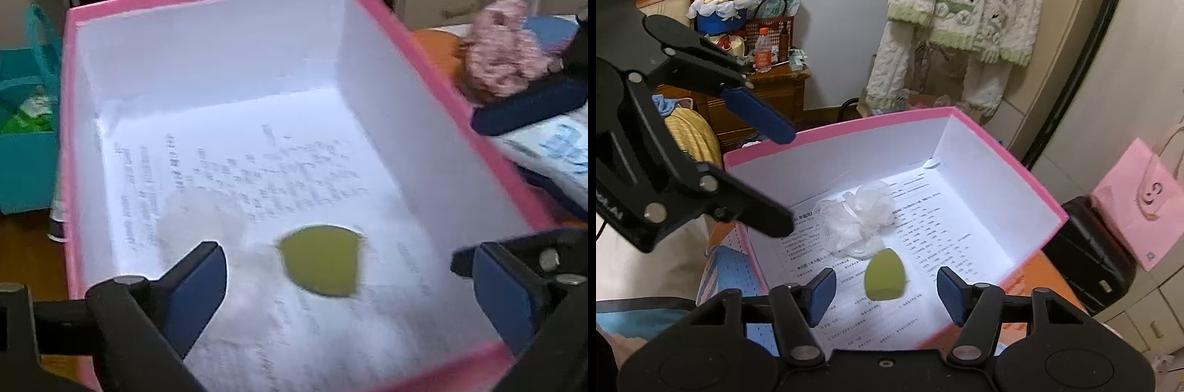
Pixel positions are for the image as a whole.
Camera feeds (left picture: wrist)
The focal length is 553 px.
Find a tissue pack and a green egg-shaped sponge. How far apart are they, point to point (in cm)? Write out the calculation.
Tissue pack: at (574, 156), depth ≈ 34.5 cm
Green egg-shaped sponge: at (321, 259), depth ≈ 30.9 cm
Difference in the image plane ≈ 17.5 cm
Depth difference = 34.5 − 30.9 = 3.6 cm
Total distance = √(difference in the image plane² + depth difference²) = √(17.5² + 3.6²) = 17.9 cm
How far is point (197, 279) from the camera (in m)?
0.131
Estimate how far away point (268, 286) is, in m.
0.279
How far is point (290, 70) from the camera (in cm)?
43.0
